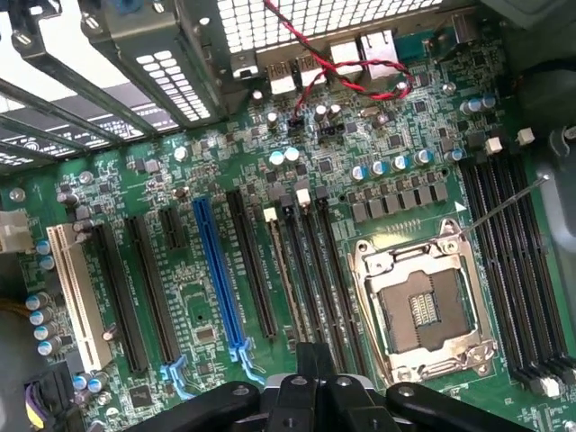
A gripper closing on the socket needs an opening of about 3 inches.
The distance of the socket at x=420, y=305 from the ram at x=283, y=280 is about 3 inches.
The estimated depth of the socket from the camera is 9 inches.
